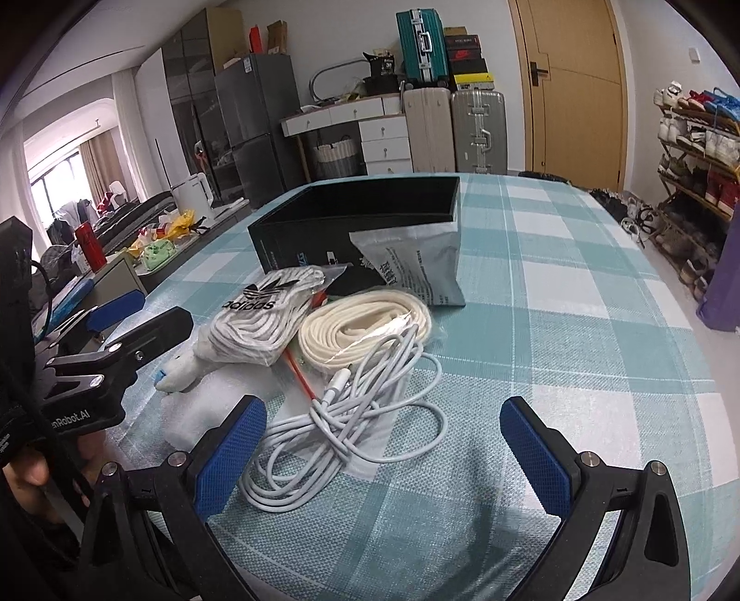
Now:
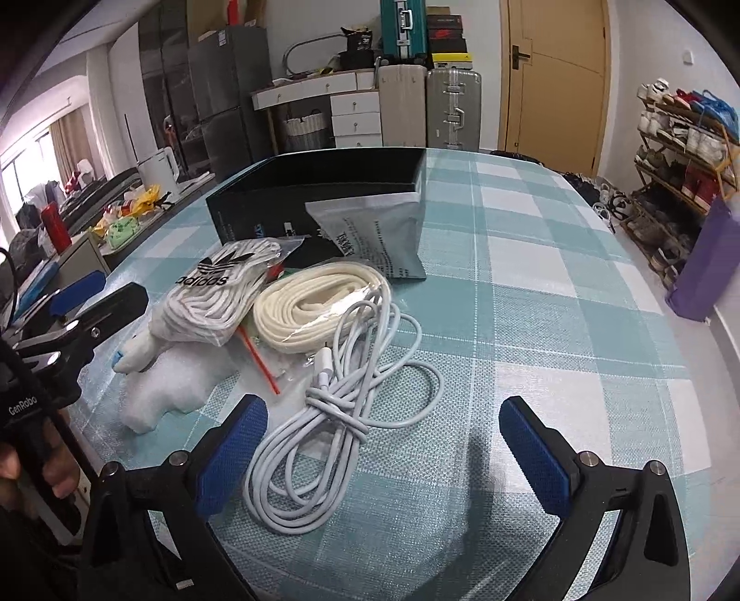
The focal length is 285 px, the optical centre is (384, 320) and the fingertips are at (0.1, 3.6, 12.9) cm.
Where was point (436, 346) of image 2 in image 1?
[477, 371]
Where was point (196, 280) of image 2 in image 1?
[243, 305]
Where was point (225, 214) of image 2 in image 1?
[267, 242]
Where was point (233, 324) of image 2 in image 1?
[280, 346]
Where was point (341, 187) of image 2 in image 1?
[382, 217]
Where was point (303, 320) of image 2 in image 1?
[346, 344]
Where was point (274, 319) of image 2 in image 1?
[318, 343]
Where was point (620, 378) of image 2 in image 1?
[651, 395]
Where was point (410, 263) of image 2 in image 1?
[450, 291]
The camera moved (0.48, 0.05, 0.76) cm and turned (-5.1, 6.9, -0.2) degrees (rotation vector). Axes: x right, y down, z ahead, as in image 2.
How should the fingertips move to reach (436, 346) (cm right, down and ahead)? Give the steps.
Match in image 1: (477, 371)
Lens distortion: small
With the camera's turn undone = (477, 371) rotated by (5.1, -6.9, 0.2) degrees = (439, 344)
Shift in x = 439 - 436 = 3 px, too small to triangulate
Estimated depth ≈ 17.0 cm
Right of the camera = (x - centre x) · depth / focal length = (436 - 384) · 17.0 / 285 = 3.1 cm
Down from the camera = (y - centre y) · depth / focal length = (346 - 320) · 17.0 / 285 = 1.6 cm
Offset = (right, down, depth) - fingertips = (3.1, 1.6, 17.0) - (0.1, 3.6, 12.9) = (3.0, -2.0, 4.1) cm
Between the fingers? no
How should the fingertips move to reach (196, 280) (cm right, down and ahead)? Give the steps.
Match in image 1: (243, 305)
Lens distortion: too large to triangulate
Estimated depth ≈ 14.2 cm
Right of the camera ≈ -11.2 cm
Down from the camera ≈ -2.4 cm
Offset = (right, down, depth) - fingertips = (-11.2, -2.4, 14.2) - (0.1, 3.6, 12.9) = (-11.3, -6.0, 1.3) cm
Between the fingers? no
